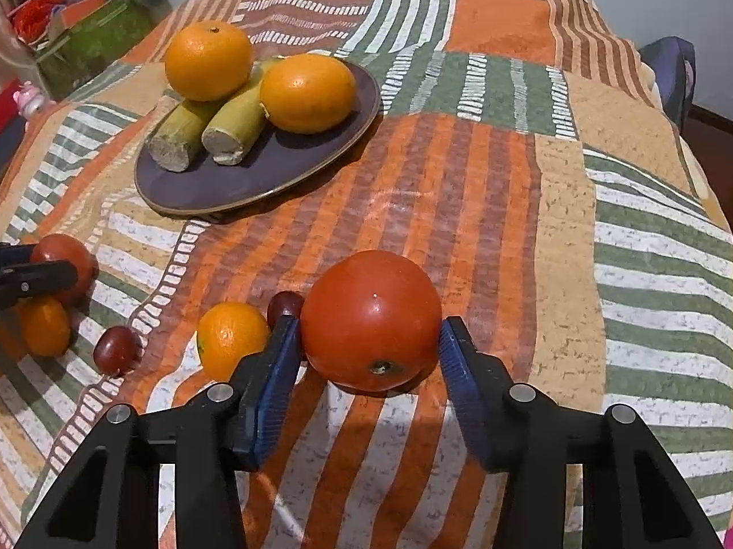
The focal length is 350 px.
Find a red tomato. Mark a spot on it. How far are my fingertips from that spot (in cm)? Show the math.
Where the fingertips would meet: pixel (370, 337), depth ≈ 12.9 cm
Red tomato: pixel (373, 311), depth ≈ 10.2 cm
Ahead = object depth − fingertip depth = 10.2 − 12.9 = -2.7 cm
Right of the fingertips ≈ 0.0 cm
Down from the fingertips ≈ -1.6 cm
Straight-line distance = √(ahead² + right² + down²) = √((-2.7)² + 0.0² + (-1.6)²) = 3.1 cm
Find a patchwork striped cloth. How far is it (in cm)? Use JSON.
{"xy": [522, 164], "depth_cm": 18.9}
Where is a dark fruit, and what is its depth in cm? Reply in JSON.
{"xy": [115, 352], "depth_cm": 13.0}
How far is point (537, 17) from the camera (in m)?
0.310
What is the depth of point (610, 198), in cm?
16.9
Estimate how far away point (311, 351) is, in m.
0.111
